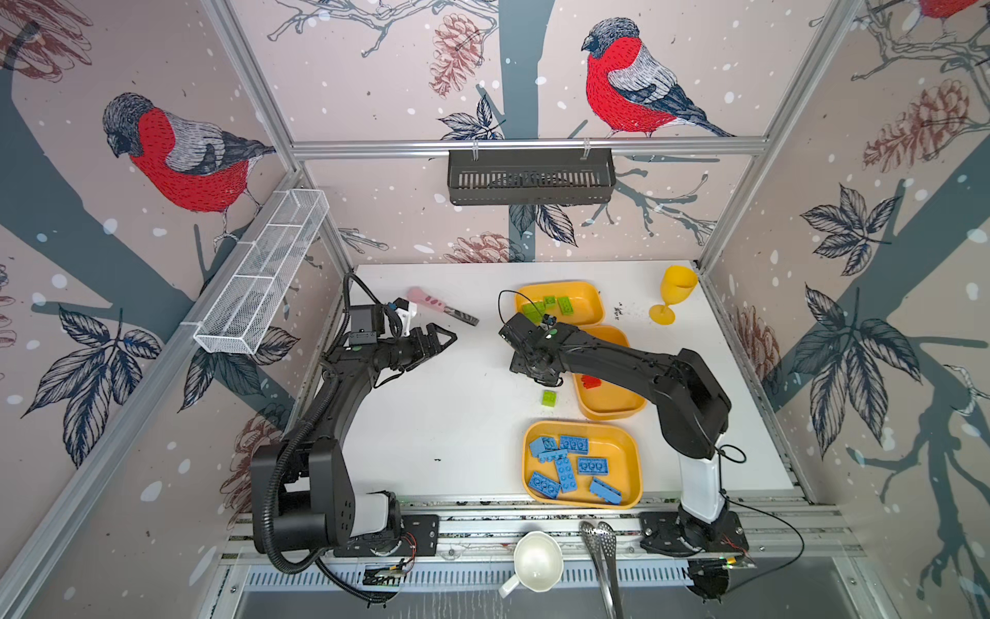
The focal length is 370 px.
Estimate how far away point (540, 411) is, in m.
0.921
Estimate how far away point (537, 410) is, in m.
0.925
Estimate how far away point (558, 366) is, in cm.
66.8
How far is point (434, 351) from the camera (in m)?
0.756
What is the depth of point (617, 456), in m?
0.846
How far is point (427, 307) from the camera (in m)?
1.126
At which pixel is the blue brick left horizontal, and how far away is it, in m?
(540, 483), 0.790 m
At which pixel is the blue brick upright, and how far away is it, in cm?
(567, 481), 79.9 cm
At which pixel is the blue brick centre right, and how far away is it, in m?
(588, 466), 0.813 m
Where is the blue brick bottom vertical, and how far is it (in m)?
(549, 456), 0.823 m
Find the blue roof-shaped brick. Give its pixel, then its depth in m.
(539, 445), 0.831 m
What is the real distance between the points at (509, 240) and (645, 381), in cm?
79.2
